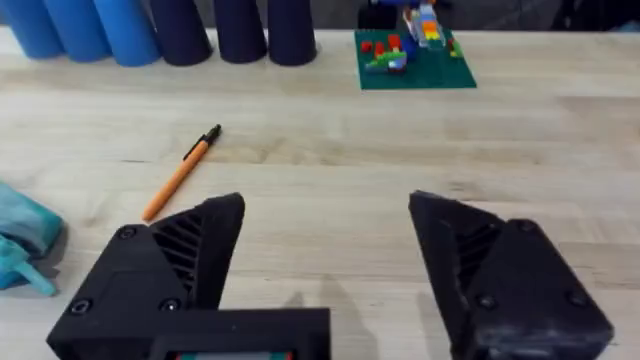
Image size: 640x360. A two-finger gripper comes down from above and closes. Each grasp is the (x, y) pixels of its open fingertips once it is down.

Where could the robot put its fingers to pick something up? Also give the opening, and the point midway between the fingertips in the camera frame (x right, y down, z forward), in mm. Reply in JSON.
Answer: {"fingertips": [[355, 64], [415, 74]], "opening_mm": 87, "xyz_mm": [87, -151, 522]}

